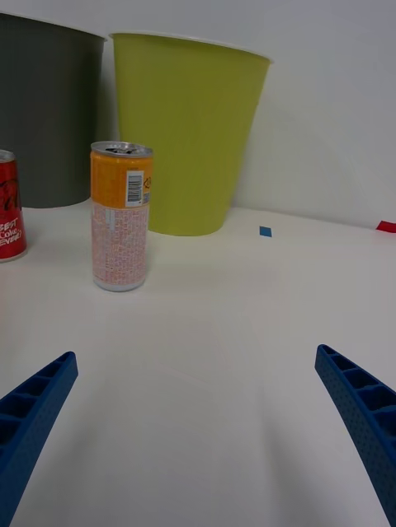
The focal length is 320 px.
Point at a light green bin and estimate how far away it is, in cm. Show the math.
Pixel: (186, 132)
Edge pixels: (151, 230), (192, 39)
Size in pixels = √((192 - 151)² + (230 - 39)²) = 195 px
Actual size ≈ 22.9 cm
Depth = focal length × actual size / size in pixels = 320 × 22.9 / 195 = 37.6 cm
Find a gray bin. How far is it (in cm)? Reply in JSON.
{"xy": [45, 116], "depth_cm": 41.0}
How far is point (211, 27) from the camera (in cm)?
48.7
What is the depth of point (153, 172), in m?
0.408
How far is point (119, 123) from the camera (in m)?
0.423
